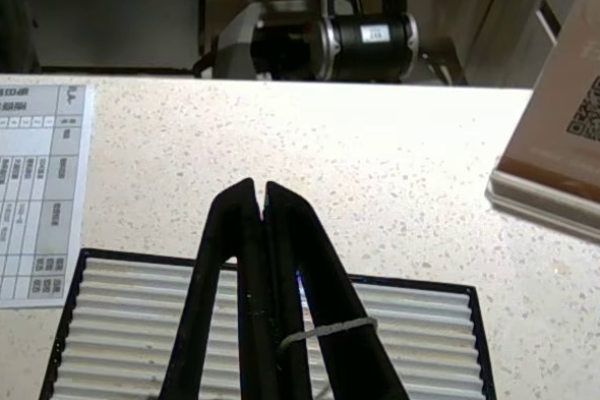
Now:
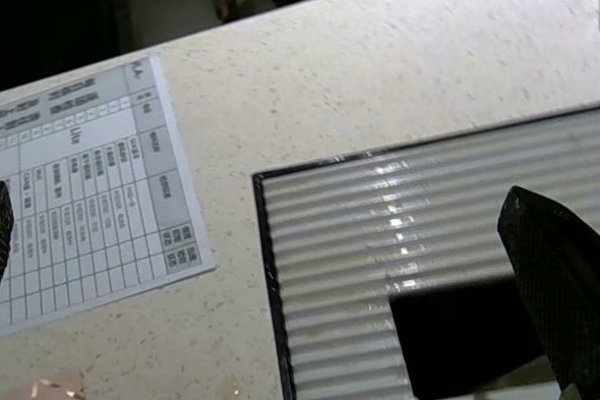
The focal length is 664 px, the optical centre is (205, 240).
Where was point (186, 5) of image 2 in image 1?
[172, 32]
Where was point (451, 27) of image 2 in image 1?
[362, 148]
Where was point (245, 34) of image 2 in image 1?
[182, 92]
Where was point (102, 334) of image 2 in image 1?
out of view
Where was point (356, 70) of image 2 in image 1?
[267, 160]
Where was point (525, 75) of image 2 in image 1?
[408, 212]
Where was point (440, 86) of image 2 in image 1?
[334, 198]
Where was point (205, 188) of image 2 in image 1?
[92, 227]
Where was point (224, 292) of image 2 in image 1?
hidden
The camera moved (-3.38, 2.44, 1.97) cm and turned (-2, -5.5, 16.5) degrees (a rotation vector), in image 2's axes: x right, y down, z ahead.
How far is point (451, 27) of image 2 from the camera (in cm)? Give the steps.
In image 1: (362, 148)
Lens distortion: small
Without the rotation = (362, 148) rotated by (2, 5.5, -16.5) degrees = (394, 70)
Shift in x = 394 - 451 = -57 px
Pixels from centre = 394 - 205 = 189 px
Depth = (focal length * move right - pixels from centre * move ahead) / shift = (664 * (-3.38) - 189 * 1.97) / (-57) = (-2244.32 - 372.33) / (-57) = -2616.65 / (-57) = 45.9 cm
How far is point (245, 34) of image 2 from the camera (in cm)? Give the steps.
In image 1: (182, 92)
Lens distortion: small
Without the rotation = (182, 92) rotated by (2, 5.5, -16.5) degrees = (200, 72)
Shift in x = 200 - 245 = -45 px
Pixels from centre = 200 - 205 = -5 px
Depth = (focal length * move right - pixels from centre * move ahead) / shift = (664 * (-3.38) - (-5) * 1.97) / (-45) = (-2244.32 - (-9.85)) / (-45) = -2234.47 / (-45) = 49.7 cm
